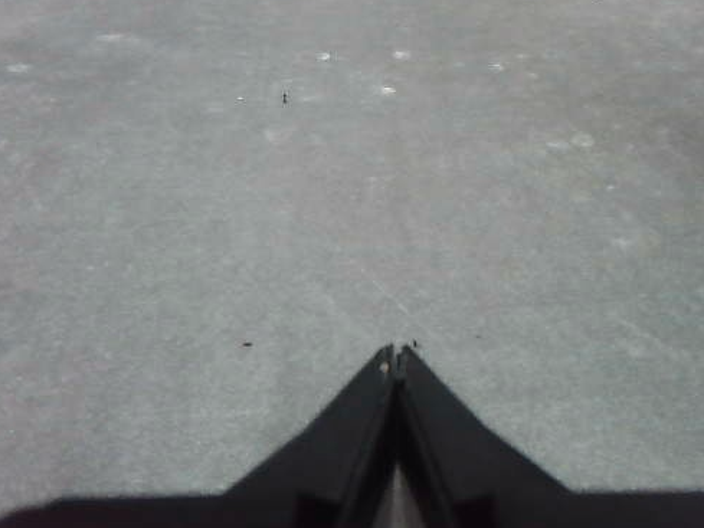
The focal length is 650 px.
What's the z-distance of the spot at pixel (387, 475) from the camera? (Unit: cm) 11.6cm
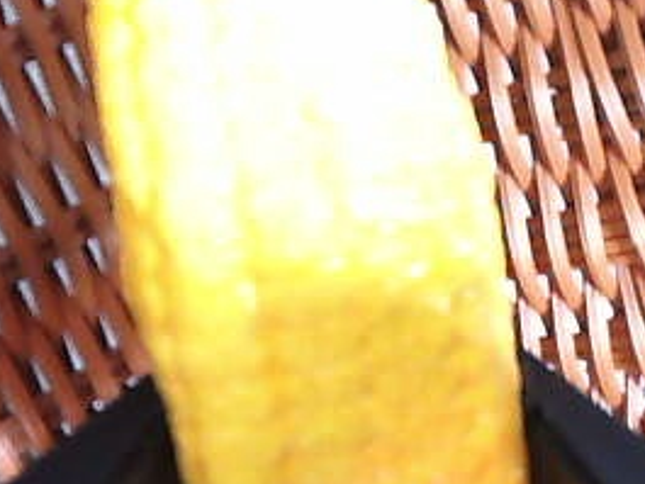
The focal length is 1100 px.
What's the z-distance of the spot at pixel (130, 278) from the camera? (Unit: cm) 11.2cm
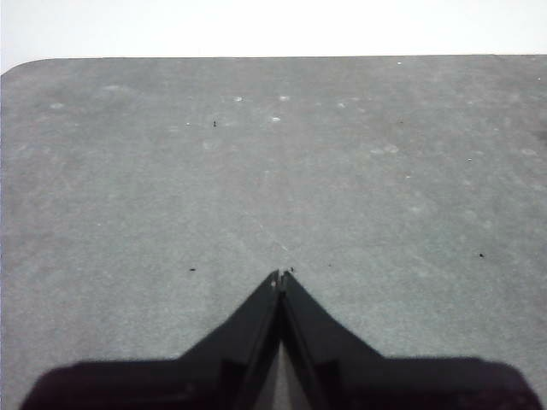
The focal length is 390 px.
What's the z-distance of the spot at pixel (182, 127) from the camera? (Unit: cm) 46.7cm
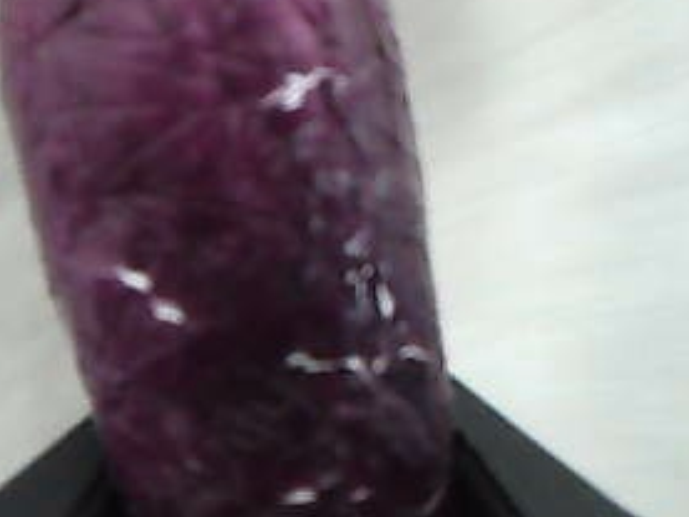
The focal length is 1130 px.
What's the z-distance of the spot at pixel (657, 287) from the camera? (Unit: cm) 24.1cm
